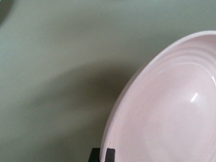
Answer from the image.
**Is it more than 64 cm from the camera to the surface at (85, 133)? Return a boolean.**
False

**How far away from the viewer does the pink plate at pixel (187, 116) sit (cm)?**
19.7 cm or so.

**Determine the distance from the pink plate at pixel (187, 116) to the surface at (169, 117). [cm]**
2.2 cm

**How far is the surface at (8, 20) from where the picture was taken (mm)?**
The depth is 227 mm.

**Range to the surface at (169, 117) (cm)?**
Approximately 19.0 cm.

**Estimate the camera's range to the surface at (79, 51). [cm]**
Approximately 25.7 cm.

